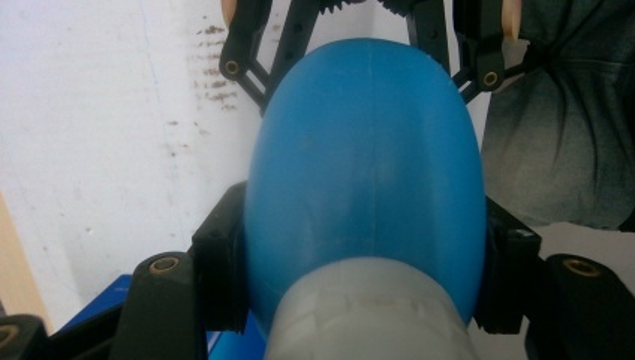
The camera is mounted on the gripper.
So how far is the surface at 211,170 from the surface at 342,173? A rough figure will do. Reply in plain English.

The straight-line distance between the surface at 211,170 and the surface at 342,173 is 278 mm.

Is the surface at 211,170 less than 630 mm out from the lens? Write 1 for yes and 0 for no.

1

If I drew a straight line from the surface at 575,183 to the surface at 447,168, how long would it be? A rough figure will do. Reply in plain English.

The Euclidean distance from the surface at 575,183 to the surface at 447,168 measures 416 mm.

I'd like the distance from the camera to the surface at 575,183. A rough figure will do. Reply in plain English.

The z-distance from the camera to the surface at 575,183 is 382 mm.

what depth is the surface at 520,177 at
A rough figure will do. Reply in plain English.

The surface at 520,177 sits 399 mm from the camera.

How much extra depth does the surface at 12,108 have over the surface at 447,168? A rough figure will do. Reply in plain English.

The depth offset of the surface at 12,108 relative to the surface at 447,168 is 249 mm.

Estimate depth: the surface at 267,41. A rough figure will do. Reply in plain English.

The distance between the camera and the surface at 267,41 comes out to 278 mm.

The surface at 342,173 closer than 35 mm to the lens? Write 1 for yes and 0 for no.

0

